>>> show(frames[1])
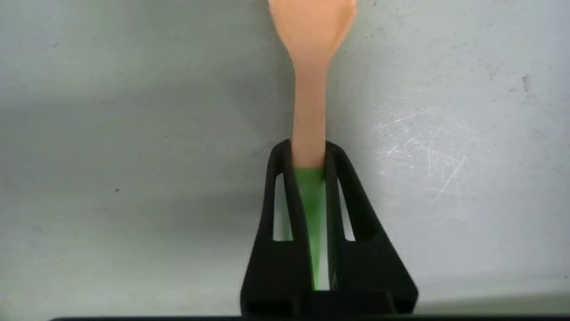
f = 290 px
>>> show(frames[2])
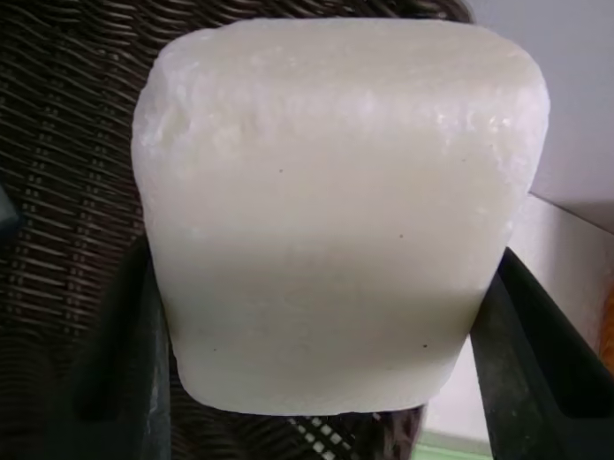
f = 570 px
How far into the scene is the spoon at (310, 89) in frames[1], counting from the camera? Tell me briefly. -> Maybe 3.9 inches.
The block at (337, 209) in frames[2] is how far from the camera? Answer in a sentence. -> I'd say 3.3 inches.
